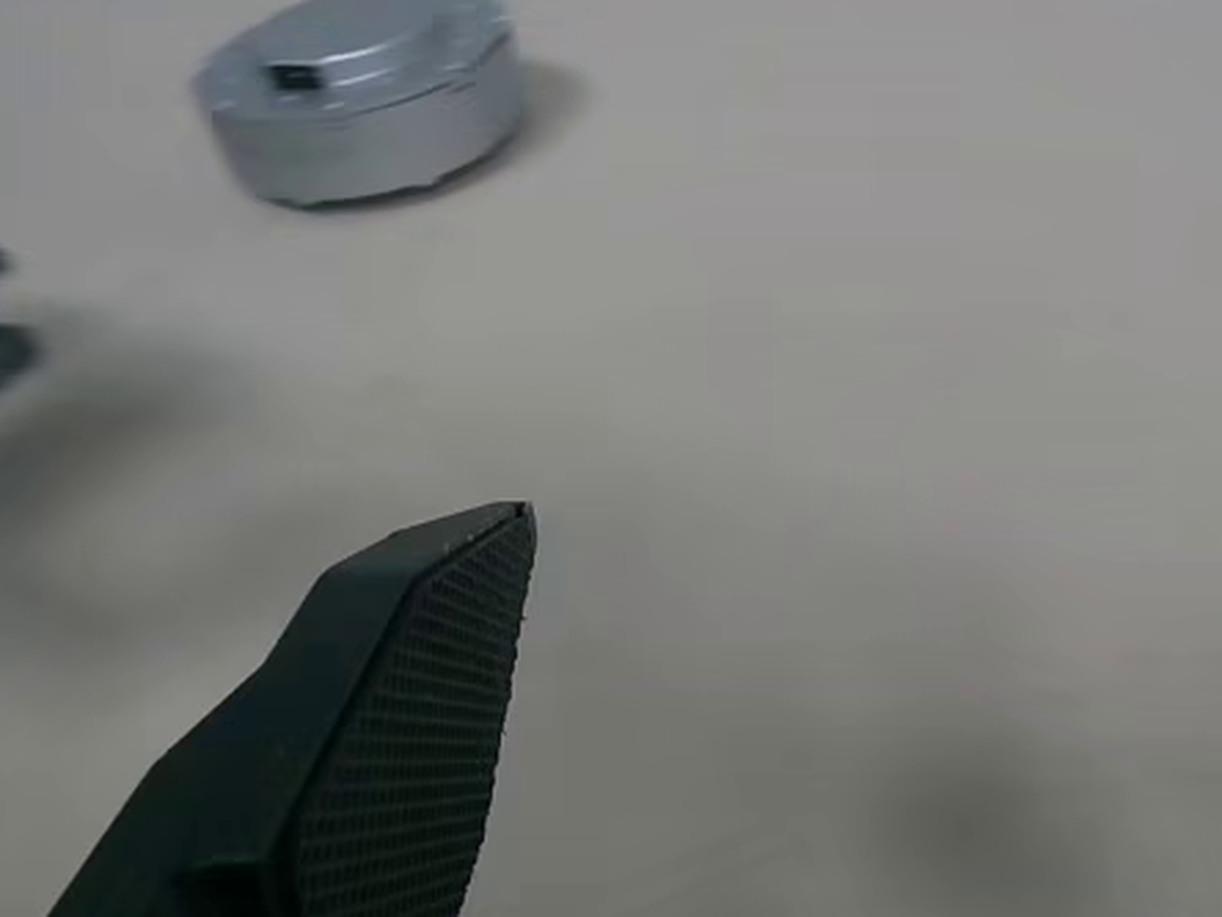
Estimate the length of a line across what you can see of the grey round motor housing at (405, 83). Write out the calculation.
Actual span ≈ 8.5 cm
Endpoints: (209, 118), (518, 63)
Span in the image = √((518 − 209)² + (118 − 63)²) = 314 px
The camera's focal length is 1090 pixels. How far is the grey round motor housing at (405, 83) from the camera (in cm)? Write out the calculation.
Depth = focal length × actual span ÷ span in the image = 1090 × 8.5 ÷ 314 = 29.5 cm
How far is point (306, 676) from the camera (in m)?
0.067
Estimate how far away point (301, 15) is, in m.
0.310
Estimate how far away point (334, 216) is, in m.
0.296
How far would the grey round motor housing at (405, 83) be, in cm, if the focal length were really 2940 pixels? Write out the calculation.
Depth = focal length × actual span ÷ span in the image = 2940 × 8.5 ÷ 314 = 79.6 cm
